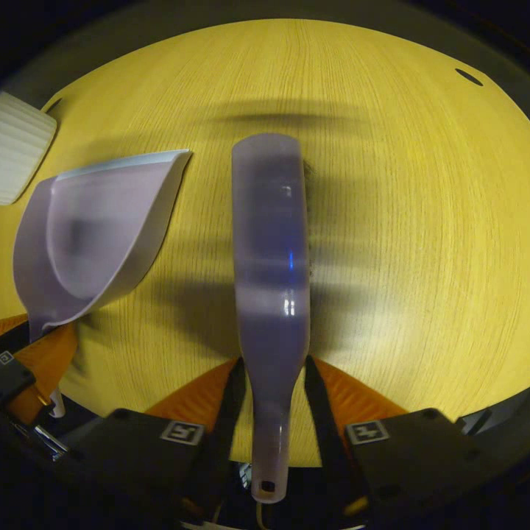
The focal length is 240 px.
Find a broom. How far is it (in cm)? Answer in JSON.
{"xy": [270, 250], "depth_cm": 10.5}
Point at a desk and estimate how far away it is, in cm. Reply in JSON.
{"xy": [422, 221], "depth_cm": 11.9}
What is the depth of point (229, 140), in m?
0.133
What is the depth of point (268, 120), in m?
0.127
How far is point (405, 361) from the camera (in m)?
0.126
